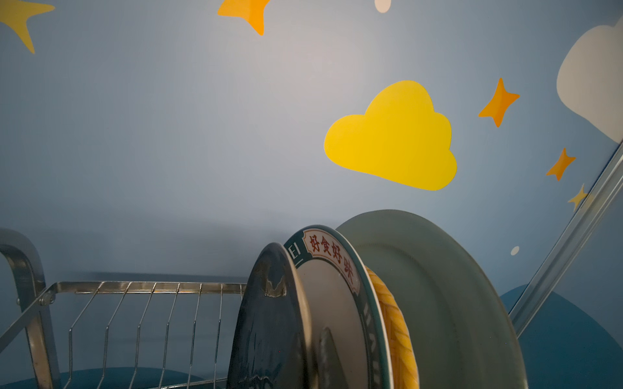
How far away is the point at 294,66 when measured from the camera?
25.2 cm

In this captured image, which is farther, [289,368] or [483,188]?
[483,188]

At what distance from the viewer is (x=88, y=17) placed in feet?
0.634

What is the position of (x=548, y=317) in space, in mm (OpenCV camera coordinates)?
(658, 257, 589)

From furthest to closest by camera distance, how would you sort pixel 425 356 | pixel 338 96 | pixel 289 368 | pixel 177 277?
1. pixel 177 277
2. pixel 338 96
3. pixel 425 356
4. pixel 289 368

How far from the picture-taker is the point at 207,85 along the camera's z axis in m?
0.235

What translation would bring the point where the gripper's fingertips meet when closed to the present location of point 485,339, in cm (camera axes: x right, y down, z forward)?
(9.6, 1.1, 2.1)

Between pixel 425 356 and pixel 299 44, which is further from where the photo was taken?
pixel 299 44

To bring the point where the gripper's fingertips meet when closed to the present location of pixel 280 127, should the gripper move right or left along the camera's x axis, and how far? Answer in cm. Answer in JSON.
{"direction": "left", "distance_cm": 3.2}

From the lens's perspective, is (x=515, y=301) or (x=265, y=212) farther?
(x=515, y=301)

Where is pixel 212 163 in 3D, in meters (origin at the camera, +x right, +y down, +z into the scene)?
(-0.115, -0.058, 0.264)

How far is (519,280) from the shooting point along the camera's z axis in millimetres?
583

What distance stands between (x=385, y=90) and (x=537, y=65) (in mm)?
275

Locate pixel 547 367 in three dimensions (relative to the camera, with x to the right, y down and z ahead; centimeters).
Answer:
(64.0, 37.6, 57.4)

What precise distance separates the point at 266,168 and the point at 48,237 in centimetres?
25.1

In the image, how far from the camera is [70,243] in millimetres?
250

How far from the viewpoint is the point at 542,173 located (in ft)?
1.466

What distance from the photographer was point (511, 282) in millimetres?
575

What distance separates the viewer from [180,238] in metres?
0.285

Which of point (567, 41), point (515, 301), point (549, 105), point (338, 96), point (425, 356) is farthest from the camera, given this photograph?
point (515, 301)

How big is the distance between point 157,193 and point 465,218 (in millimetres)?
523

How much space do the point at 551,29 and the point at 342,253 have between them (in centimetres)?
49.4

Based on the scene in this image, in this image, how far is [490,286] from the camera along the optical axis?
0.391 feet

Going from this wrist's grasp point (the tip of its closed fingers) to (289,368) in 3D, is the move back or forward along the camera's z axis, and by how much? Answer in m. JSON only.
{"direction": "back", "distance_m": 0.018}

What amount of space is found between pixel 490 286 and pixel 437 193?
30.8 centimetres

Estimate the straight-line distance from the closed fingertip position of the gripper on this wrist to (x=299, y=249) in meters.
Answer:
0.080

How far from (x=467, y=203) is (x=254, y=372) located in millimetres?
455
